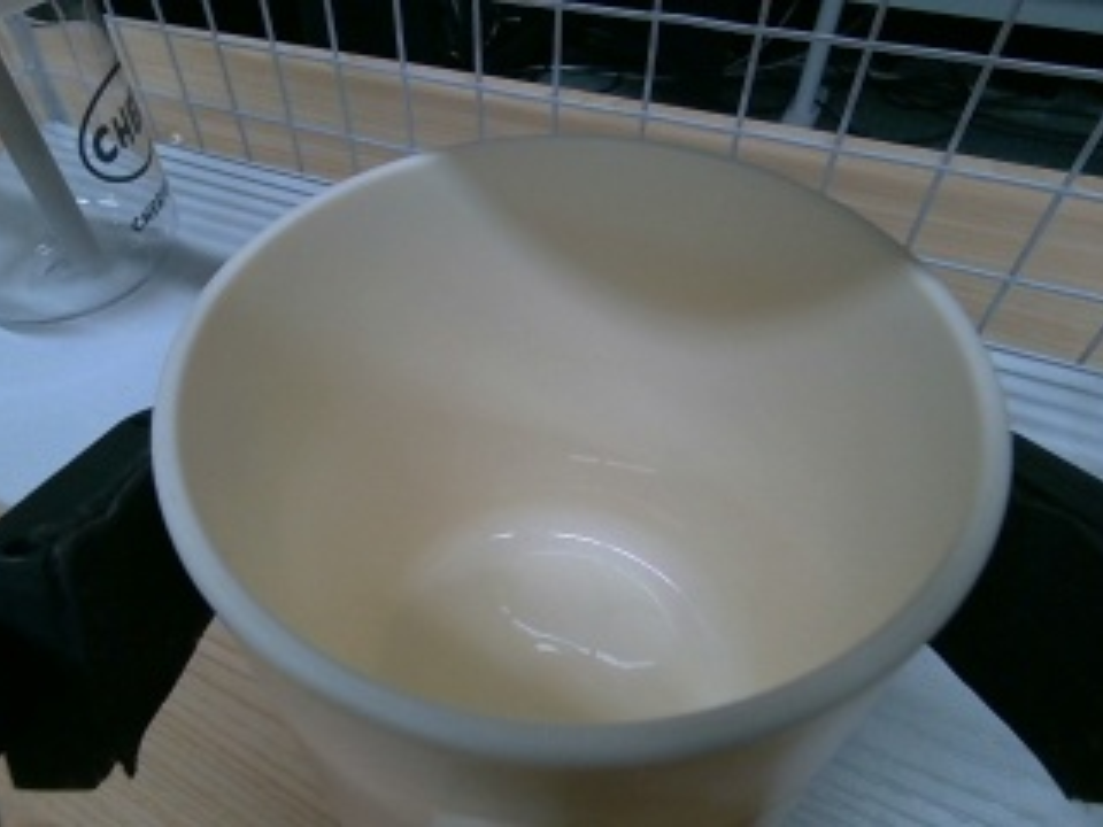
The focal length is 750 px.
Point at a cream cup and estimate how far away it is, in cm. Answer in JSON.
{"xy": [573, 466], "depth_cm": 13.7}
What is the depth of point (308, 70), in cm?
36.0
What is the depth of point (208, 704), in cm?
16.1
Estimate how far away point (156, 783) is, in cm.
15.1
